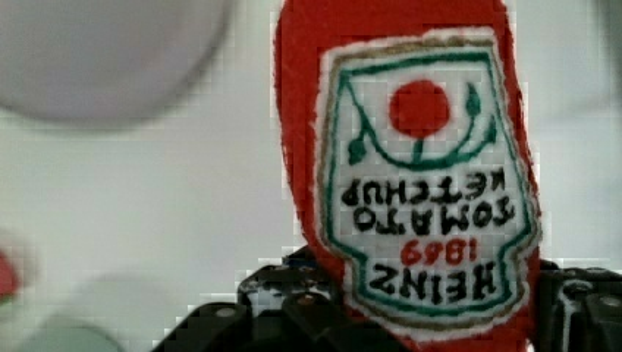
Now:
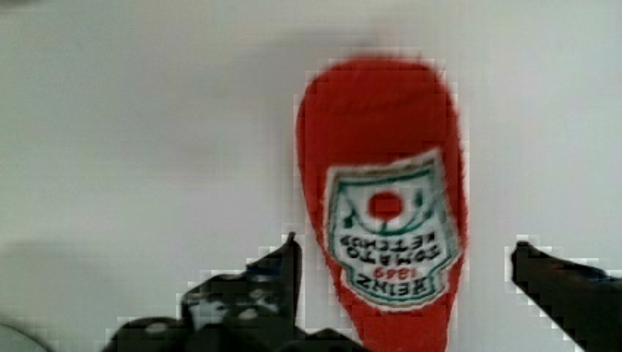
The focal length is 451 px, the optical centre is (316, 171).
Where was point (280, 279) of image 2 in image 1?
on the gripper
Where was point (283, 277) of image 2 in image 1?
on the gripper
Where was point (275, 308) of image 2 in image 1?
on the gripper
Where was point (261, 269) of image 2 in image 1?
on the gripper
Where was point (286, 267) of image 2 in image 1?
on the gripper
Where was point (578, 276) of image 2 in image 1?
on the gripper
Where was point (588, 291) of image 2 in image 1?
on the gripper
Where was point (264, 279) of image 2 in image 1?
on the gripper
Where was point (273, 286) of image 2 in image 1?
on the gripper
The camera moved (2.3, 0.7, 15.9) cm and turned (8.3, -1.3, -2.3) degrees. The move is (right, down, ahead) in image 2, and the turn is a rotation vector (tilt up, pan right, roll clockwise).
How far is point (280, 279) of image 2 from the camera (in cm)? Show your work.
Match in image 1: it moves with the camera, so can't triangulate
Depth ≈ 12.1 cm
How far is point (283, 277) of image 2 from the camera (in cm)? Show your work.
Match in image 1: it moves with the camera, so can't triangulate
Depth ≈ 12.3 cm
